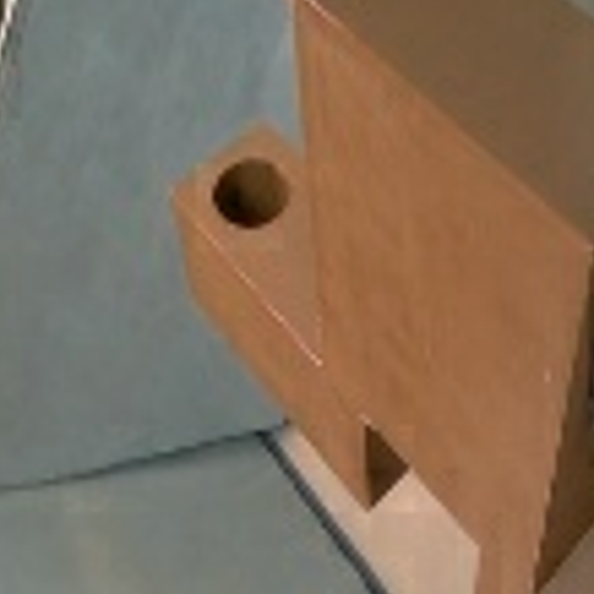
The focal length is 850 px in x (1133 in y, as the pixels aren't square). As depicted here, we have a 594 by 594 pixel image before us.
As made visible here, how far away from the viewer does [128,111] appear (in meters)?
0.499

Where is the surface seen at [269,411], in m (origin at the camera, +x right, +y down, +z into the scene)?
(-0.016, 0.053, 0.532)

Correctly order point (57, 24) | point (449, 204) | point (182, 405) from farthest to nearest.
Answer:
point (182, 405), point (57, 24), point (449, 204)

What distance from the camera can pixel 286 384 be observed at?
0.665 feet

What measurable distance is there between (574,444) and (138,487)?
44.6 cm

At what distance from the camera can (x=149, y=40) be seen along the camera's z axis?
0.489 meters

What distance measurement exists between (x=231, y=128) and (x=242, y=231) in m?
0.292

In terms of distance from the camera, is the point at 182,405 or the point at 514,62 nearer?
the point at 514,62

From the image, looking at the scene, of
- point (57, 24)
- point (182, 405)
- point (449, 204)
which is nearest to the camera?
point (449, 204)

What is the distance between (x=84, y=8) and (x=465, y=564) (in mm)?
302

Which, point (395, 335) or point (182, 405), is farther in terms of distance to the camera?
point (182, 405)

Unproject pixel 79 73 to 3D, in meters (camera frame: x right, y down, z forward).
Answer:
(-0.114, -0.089, 0.496)

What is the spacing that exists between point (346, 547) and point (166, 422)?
125 millimetres

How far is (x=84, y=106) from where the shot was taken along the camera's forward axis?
500 mm

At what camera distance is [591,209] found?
4.11 inches

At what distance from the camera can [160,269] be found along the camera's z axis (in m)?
0.517

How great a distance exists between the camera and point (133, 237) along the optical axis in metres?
0.514

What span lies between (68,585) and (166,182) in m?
0.186

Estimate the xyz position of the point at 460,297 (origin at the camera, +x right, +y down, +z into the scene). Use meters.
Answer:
(0.025, 0.000, 0.128)

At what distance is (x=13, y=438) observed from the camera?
0.543 meters

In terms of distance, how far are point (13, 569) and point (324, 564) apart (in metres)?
0.185

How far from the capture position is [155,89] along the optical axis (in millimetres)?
495

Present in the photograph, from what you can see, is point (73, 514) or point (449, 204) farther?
point (73, 514)
